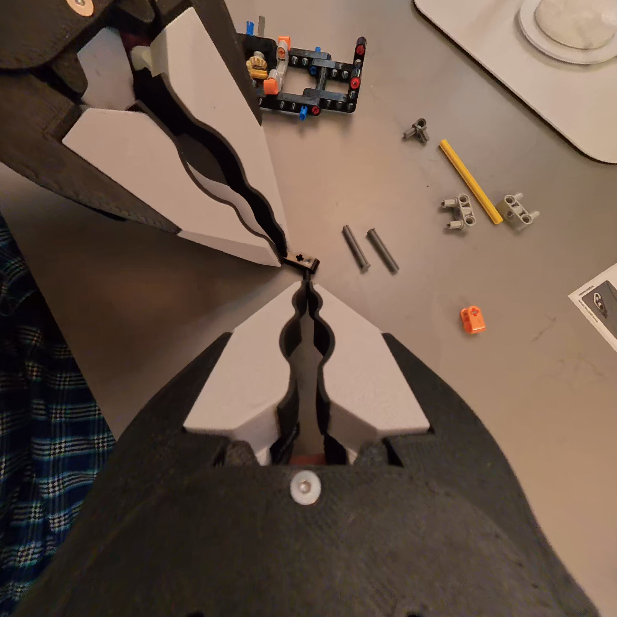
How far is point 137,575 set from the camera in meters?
0.04

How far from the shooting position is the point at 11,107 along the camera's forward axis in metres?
0.07

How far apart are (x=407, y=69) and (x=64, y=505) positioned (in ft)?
1.24

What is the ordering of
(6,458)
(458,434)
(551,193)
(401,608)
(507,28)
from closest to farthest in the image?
(401,608)
(458,434)
(6,458)
(551,193)
(507,28)

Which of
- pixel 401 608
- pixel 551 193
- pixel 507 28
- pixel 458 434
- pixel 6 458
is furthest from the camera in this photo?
pixel 507 28

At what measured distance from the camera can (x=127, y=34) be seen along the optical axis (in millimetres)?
92

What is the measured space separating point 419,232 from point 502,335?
80 mm

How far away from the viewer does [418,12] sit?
22.1cm

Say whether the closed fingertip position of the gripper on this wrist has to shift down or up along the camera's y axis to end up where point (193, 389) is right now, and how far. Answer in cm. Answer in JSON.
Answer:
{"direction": "down", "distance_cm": 3.8}

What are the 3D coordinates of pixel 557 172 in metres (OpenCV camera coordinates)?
(0.176, -0.097, 0.184)

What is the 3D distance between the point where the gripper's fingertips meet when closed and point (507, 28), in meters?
0.28

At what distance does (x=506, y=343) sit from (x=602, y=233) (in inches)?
4.21

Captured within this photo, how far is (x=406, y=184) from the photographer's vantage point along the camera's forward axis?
180 millimetres

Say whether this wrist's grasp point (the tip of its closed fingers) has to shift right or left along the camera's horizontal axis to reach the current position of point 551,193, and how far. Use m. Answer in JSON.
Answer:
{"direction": "right", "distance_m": 0.168}

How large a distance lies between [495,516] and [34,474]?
0.703 ft

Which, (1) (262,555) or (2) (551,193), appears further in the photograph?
(2) (551,193)

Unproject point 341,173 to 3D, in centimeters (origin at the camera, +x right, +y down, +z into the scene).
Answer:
(2.3, -9.4, 18.1)

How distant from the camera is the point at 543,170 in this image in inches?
7.24

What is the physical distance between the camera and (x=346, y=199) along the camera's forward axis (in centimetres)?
17.6

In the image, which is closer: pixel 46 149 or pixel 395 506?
pixel 395 506

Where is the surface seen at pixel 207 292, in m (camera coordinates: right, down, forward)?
(-0.062, -0.010, 0.159)

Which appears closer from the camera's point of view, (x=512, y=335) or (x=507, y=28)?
(x=512, y=335)

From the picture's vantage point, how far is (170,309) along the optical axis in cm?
15.5

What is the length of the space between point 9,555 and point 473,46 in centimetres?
45.3

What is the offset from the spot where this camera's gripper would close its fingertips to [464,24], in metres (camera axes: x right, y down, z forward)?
(0.128, -0.219, 0.061)

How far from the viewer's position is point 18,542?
5.48 inches

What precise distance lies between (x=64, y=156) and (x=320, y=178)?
138mm
